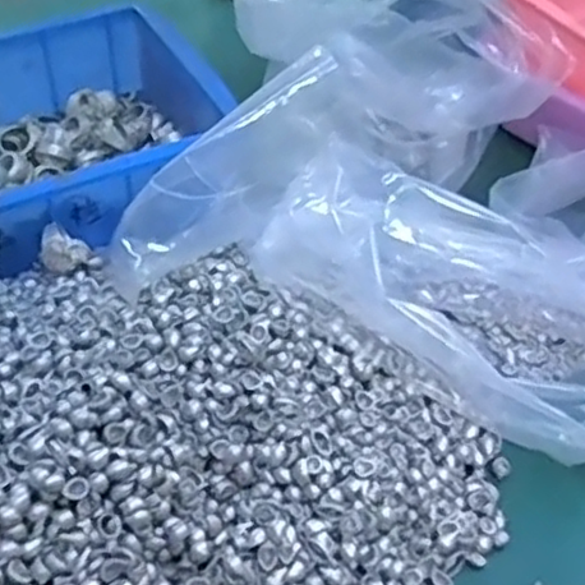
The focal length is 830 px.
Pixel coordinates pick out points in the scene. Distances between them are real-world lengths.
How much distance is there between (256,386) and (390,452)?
0.082m

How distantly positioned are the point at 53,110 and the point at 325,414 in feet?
1.288

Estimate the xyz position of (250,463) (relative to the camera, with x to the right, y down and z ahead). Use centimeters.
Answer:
(-2.2, 9.1, 44.2)

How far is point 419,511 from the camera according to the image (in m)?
0.446

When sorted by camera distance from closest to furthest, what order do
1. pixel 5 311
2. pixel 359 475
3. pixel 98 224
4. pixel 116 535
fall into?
pixel 116 535, pixel 359 475, pixel 5 311, pixel 98 224

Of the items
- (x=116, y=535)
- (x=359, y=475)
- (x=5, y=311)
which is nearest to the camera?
(x=116, y=535)

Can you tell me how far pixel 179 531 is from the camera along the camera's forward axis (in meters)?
0.410

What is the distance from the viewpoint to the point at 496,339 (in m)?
0.540

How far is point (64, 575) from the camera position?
1.241ft

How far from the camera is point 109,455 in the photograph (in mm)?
412

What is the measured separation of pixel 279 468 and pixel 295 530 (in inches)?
1.29

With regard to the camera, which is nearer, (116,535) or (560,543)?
(116,535)

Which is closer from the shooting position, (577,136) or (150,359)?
(150,359)

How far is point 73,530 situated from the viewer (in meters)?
0.388

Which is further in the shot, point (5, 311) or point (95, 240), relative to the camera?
point (95, 240)

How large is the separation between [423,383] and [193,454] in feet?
0.483

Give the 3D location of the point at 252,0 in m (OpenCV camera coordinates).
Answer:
(-0.029, -0.210, 0.592)

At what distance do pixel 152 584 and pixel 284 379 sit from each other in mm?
126

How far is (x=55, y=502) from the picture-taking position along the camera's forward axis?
0.392 metres

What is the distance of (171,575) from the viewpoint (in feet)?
1.328

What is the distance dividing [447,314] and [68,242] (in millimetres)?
252

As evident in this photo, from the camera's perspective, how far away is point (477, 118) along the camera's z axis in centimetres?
62.7

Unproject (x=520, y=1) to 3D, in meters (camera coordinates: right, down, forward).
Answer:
(0.163, -0.209, 0.593)
